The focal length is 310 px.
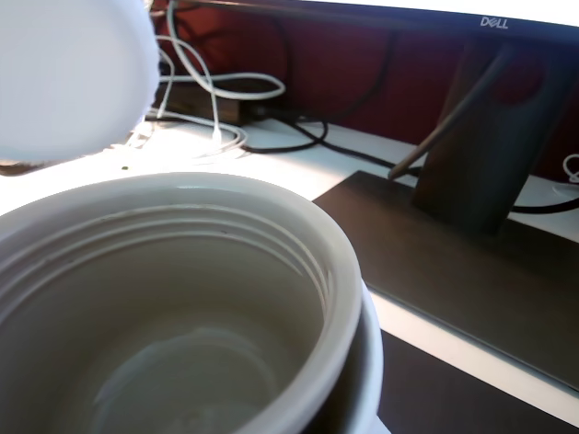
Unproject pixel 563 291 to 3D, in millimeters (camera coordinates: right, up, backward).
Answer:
(192, -52, -208)

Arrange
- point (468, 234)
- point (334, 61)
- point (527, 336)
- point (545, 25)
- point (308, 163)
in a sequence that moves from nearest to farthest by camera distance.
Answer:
point (545, 25) < point (527, 336) < point (468, 234) < point (308, 163) < point (334, 61)

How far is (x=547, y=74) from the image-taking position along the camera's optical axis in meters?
0.207

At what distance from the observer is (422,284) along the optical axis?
0.207 metres

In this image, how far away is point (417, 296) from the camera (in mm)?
197

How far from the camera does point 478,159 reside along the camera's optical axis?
9.68 inches

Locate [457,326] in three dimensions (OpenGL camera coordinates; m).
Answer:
(0.099, -0.065, -0.178)

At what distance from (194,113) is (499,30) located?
15.84 inches

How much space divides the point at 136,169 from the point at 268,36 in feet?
1.164

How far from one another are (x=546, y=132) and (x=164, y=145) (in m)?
0.381

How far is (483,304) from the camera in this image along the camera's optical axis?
0.635 feet

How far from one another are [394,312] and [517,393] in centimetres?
7.0

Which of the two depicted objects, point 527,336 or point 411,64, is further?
point 411,64

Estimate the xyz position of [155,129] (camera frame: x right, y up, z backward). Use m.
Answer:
(-0.186, 0.122, -0.430)

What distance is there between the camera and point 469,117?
240mm

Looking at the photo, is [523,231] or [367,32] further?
[367,32]

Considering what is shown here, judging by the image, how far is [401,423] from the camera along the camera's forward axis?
0.433ft

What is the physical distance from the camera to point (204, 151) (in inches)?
14.67

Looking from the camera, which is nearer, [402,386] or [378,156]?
[402,386]

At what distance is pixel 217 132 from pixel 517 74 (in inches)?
12.37

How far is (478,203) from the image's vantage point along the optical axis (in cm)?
25.7

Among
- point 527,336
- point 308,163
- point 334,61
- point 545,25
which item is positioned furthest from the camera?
point 334,61

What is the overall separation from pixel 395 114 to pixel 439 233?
0.914 ft
